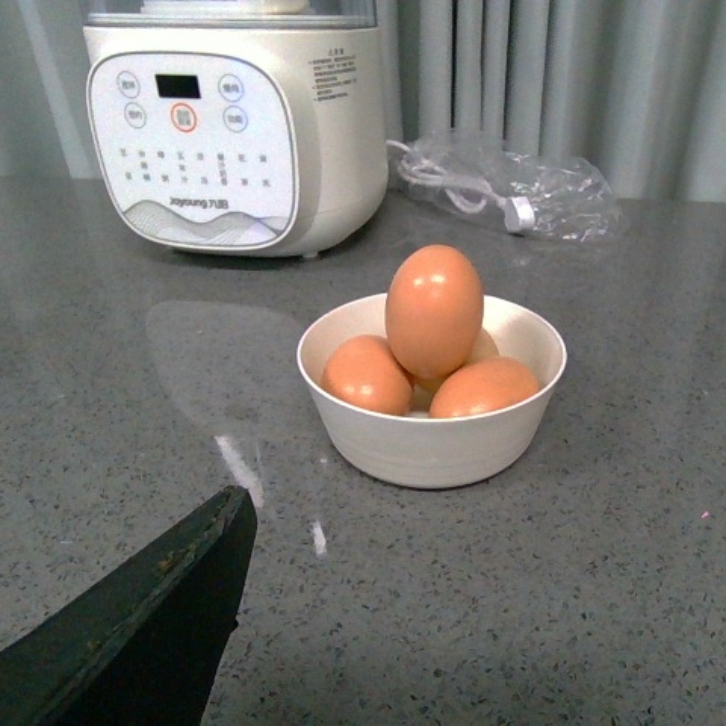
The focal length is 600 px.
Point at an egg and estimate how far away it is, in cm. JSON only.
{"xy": [363, 374], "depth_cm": 26.8}
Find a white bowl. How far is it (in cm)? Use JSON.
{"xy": [403, 449], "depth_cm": 23.8}
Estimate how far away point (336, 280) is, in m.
0.46
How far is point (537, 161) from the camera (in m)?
0.55
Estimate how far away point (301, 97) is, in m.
0.41
